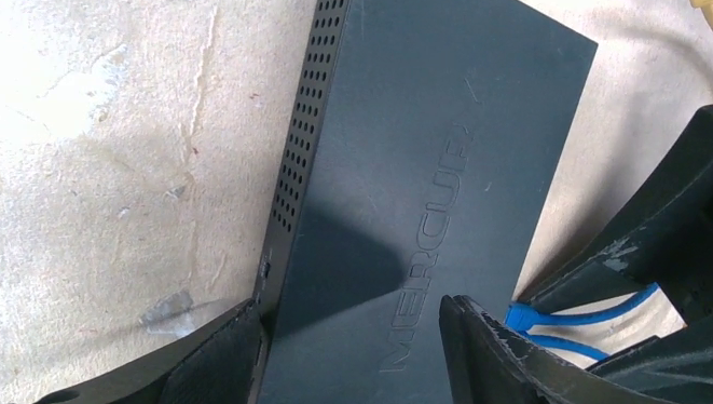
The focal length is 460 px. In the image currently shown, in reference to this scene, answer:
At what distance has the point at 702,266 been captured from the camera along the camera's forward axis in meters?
0.20

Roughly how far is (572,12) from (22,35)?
0.19m

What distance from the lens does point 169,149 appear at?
0.14 meters

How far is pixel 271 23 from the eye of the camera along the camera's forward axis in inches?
5.61

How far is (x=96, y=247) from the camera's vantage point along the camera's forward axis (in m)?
0.14

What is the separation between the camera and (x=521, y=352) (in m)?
0.09

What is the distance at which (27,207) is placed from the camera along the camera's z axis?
128 millimetres

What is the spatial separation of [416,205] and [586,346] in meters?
0.17

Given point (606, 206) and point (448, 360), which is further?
point (606, 206)

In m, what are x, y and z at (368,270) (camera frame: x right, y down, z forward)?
(0.004, 0.023, 0.151)

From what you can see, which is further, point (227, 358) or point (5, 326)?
point (5, 326)

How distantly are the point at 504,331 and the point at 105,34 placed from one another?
0.13 meters

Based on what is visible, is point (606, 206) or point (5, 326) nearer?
point (5, 326)

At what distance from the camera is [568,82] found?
0.17 metres

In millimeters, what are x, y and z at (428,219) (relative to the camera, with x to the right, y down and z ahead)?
(25, 6, 156)

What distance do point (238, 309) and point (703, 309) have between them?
209mm

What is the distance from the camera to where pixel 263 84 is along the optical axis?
0.15m

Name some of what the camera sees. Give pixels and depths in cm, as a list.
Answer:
- switch (415, 180): 15.0 cm
